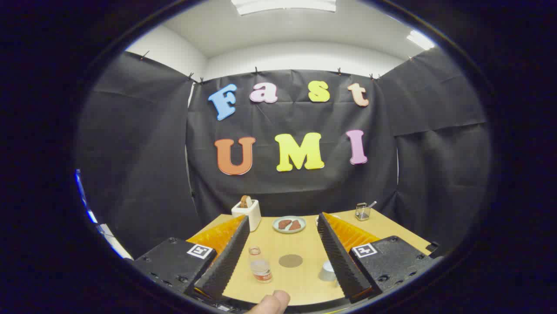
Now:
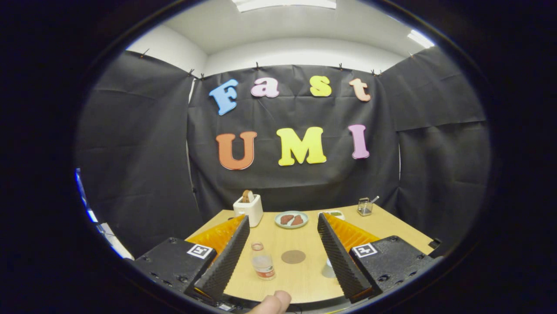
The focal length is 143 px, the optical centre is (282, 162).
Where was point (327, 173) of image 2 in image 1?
[325, 179]
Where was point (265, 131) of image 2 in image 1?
[264, 137]
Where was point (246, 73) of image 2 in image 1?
[245, 78]
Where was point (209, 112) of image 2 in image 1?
[208, 117]
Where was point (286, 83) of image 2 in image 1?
[285, 88]
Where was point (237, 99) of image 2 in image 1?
[236, 104]
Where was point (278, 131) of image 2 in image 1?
[276, 137]
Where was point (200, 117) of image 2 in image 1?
[199, 122]
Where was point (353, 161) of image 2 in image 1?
[351, 166]
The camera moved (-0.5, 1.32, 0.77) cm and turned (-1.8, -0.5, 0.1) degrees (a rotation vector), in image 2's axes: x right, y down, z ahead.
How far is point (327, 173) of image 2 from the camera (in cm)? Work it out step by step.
Match in image 1: (325, 179)
Lens distortion: small
Without the rotation = (325, 179) rotated by (1.8, 0.5, -0.1) degrees = (326, 174)
Disparity in x = 326 - 327 = -1 px, too small to triangulate
Depth ≈ 101.2 cm
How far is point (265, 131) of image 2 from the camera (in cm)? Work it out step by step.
Match in image 1: (264, 137)
Lens distortion: small
Without the rotation = (264, 137) rotated by (1.8, 0.5, -0.1) degrees = (265, 132)
Disparity in y = 132 - 131 = 1 px, too small to triangulate
Depth ≈ 102.1 cm
